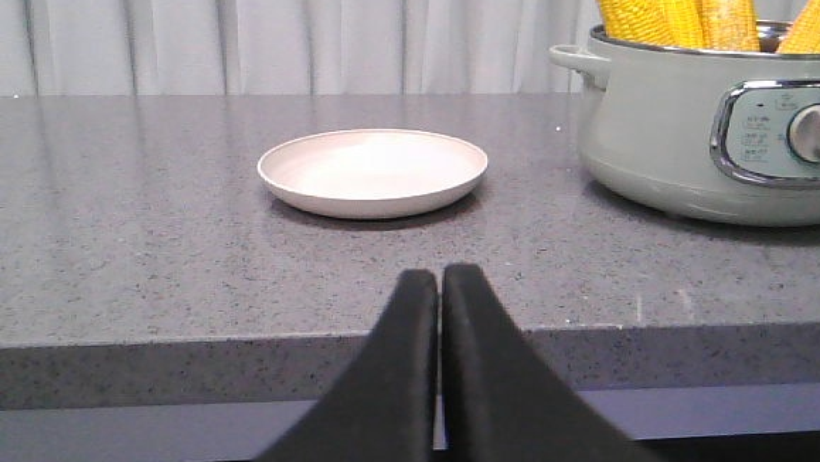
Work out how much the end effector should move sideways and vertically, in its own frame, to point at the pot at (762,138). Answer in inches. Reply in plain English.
To line the gripper up with the pot at (762,138) in its own frame, it should move 8.8 inches right and 4.0 inches down.
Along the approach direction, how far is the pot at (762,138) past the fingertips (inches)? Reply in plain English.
The approach-axis offset between the TCP and the pot at (762,138) is 13.2 inches.
